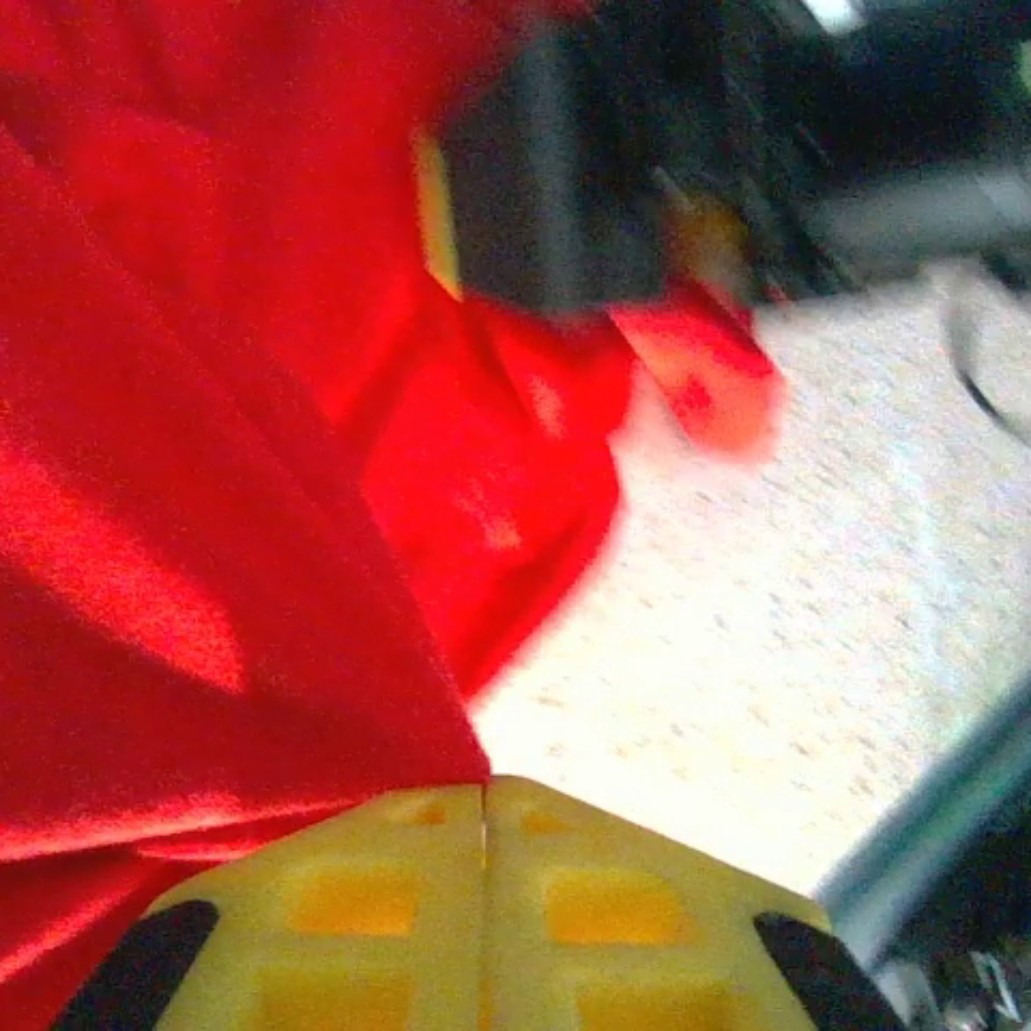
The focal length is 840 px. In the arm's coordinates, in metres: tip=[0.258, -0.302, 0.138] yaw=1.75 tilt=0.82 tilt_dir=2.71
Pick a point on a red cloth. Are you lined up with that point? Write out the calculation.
Red cloth: at (108, 632)
Where the gripper would land if lowered straight down: (257, 748)
Error right in the image ≈ -0.028 m
Error up in the image ≈ 0.023 m
Image right, in the arm's axes = (cos(yaw), sin(yaw)) = (cos(1.75), sin(1.75)) = (-0.178, 0.984)
Image up, in the arm's axes = (-sin(yaw), cos(yaw)) = (-0.984, -0.178)
Move = error right × image right + error up × image up = -0.028 × (-0.178, 0.984) + 0.023 × (-0.984, -0.178) = (-0.018, -0.032) m
Goal = tip + move = (0.258, -0.302) + (-0.018, -0.032) = (0.240, -0.334) m
Distance to move = √((-0.018)² + (-0.032)²) = 0.037 m
Lined up (within 0.02 m)? 0.037 ≥ 0.02, so no
